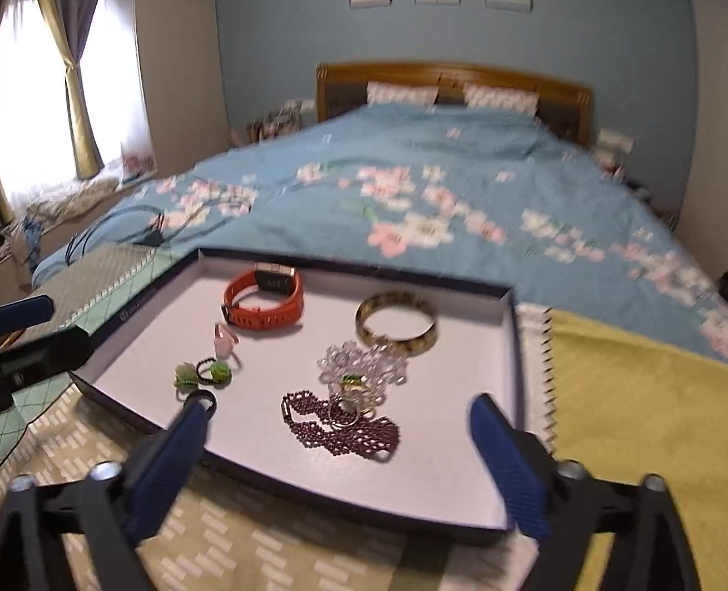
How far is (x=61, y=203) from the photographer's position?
1395mm

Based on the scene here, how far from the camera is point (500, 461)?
84 millimetres

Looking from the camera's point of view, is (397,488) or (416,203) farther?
(416,203)

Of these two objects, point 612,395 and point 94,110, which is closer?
point 612,395

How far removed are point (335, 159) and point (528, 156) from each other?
96.7cm

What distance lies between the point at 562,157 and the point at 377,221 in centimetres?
133.2

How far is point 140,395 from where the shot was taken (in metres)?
0.195

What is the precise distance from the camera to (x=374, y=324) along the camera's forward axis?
25.9 cm

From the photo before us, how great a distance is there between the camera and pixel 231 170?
108.2 centimetres

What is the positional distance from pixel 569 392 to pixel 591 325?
0.249ft

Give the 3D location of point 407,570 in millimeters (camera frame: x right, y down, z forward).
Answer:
(23, 124, 117)

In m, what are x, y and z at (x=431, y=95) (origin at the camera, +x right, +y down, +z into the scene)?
(0.424, -1.190, 1.766)

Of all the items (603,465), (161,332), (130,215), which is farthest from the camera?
(130,215)

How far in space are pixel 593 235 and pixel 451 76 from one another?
161.2cm

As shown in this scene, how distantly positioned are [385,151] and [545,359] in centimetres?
85.5

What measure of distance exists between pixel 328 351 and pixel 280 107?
8.706 ft

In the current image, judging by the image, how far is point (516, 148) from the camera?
53.09 inches

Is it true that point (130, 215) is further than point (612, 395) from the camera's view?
Yes

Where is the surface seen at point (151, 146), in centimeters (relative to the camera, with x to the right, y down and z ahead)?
(-147.9, -108.6, 191.7)

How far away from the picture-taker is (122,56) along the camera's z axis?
4.990 ft

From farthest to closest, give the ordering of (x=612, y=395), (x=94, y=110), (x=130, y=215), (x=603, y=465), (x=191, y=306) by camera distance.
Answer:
(x=94, y=110) > (x=130, y=215) > (x=191, y=306) > (x=612, y=395) > (x=603, y=465)

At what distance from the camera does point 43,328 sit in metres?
0.250

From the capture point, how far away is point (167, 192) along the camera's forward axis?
0.905m
